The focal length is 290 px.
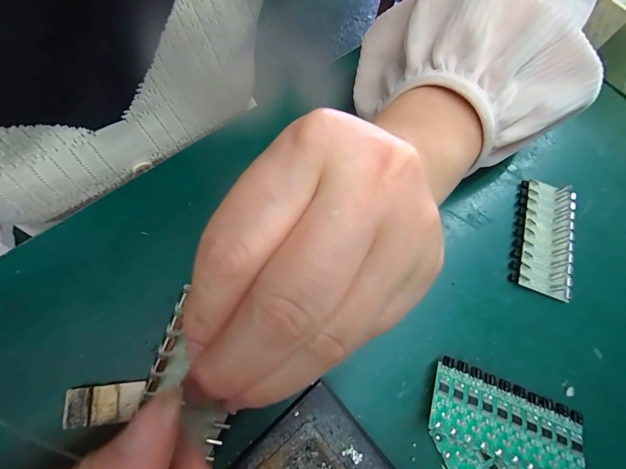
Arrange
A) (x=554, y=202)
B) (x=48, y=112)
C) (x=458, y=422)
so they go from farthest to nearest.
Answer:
(x=554, y=202), (x=48, y=112), (x=458, y=422)

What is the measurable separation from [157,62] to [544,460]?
1.029ft

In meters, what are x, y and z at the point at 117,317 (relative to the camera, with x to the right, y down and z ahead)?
(-0.114, 0.048, 0.168)

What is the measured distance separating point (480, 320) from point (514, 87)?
130mm

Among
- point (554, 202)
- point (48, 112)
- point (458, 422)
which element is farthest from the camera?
point (554, 202)

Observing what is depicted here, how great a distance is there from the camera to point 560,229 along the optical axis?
0.193 metres

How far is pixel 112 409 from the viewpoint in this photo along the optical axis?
14.5cm

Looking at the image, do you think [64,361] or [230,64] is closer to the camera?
[64,361]

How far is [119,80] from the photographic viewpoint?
0.595 feet

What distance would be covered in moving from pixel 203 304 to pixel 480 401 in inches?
6.00

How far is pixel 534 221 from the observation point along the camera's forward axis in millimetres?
192

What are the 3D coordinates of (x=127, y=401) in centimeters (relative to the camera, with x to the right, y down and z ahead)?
(-9.6, 8.6, 14.8)

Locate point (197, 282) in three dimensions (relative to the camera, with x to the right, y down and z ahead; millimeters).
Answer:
(-31, 13, 78)

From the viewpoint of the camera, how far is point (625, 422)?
0.159m

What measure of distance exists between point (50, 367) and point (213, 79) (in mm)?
207

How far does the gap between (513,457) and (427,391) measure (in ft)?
0.148

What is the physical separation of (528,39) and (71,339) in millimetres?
290

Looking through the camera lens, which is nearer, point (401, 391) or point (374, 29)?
point (401, 391)

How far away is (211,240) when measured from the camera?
7.4cm

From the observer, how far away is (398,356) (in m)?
0.165

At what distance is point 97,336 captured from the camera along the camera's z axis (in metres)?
0.163

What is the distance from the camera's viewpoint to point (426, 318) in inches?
6.76

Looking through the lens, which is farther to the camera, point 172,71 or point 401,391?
point 172,71
